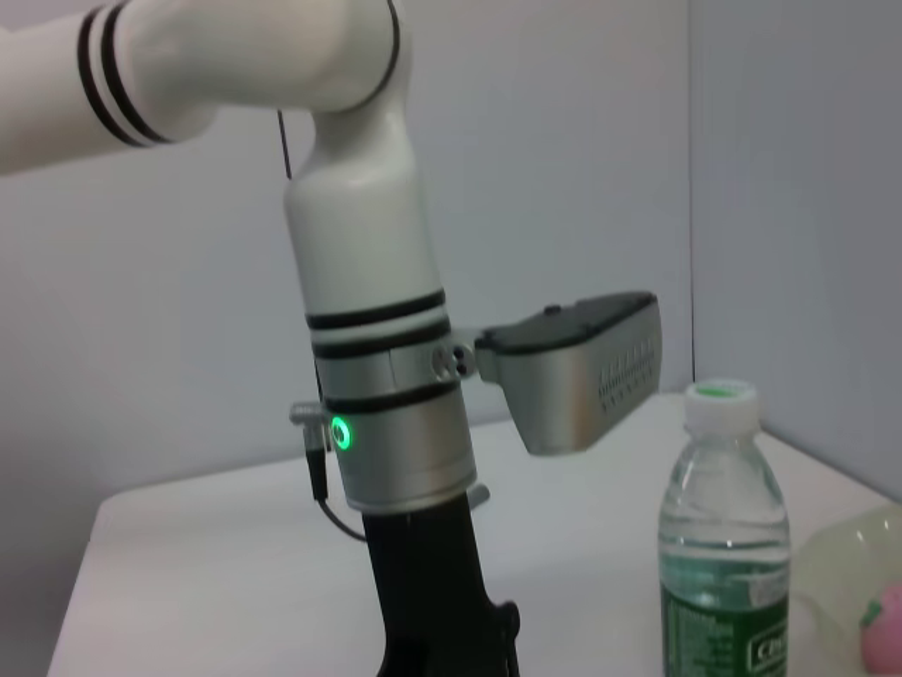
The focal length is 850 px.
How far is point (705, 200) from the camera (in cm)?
85.8
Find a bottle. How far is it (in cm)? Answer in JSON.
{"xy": [725, 525], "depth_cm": 38.4}
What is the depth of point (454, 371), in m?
0.333
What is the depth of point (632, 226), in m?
0.878
